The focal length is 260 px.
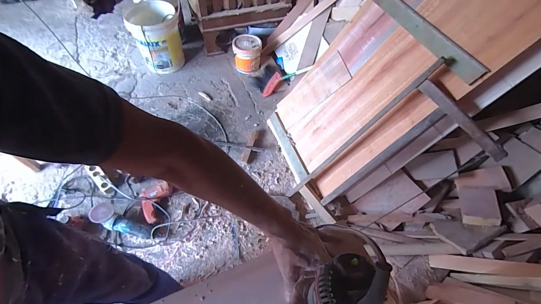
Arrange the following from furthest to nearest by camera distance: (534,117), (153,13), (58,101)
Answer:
(153,13) > (534,117) > (58,101)

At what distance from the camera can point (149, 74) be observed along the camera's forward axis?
5.888 feet

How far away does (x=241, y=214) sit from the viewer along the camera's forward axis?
0.399 m

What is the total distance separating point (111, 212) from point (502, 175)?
1.747m

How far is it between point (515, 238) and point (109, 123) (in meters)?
1.431

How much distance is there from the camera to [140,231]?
45.48 inches

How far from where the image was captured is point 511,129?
1.195 meters

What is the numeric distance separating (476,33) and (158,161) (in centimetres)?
107.7

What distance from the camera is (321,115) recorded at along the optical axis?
1.310m

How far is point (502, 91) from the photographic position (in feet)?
2.959

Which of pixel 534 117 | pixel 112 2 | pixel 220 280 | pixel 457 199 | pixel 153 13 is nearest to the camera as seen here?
pixel 220 280

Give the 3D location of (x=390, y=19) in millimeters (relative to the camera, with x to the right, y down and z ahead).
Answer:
(503, -559, 1076)

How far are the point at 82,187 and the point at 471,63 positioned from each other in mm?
1746

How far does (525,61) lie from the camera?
32.95 inches

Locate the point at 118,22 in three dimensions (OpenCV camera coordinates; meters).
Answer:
(-1.217, -1.034, 2.044)

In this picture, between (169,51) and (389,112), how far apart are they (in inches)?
55.83

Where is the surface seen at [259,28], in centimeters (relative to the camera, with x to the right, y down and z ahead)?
(-8.6, -94.6, 195.0)

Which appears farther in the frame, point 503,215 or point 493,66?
point 503,215

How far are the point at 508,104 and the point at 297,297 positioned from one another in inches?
72.02

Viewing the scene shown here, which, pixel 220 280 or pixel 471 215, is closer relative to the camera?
pixel 220 280

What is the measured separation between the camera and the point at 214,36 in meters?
1.881

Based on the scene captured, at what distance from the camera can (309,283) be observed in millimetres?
399

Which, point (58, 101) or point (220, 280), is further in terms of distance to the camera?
point (220, 280)
